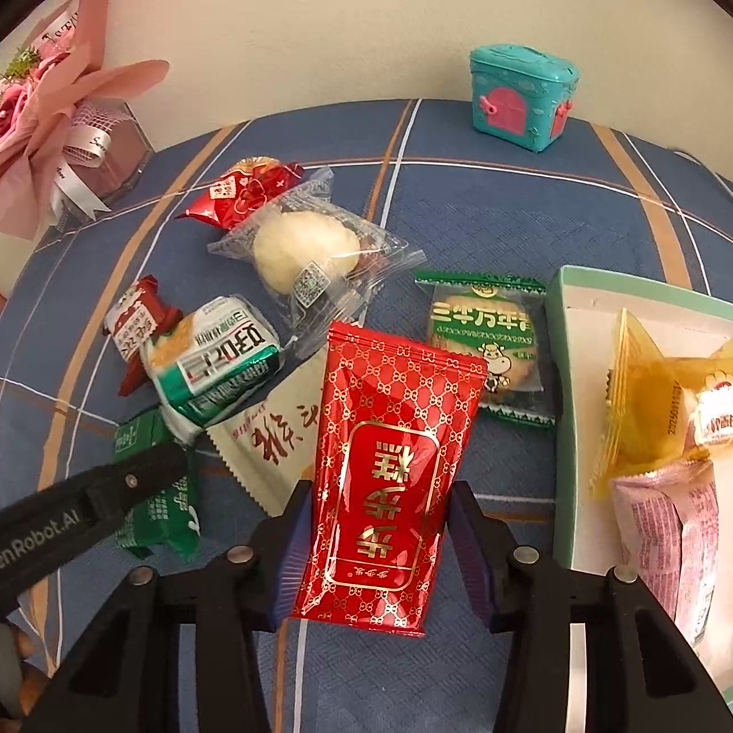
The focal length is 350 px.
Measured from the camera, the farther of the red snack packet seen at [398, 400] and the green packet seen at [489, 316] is the green packet.
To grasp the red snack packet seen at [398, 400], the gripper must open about 1.8 inches.
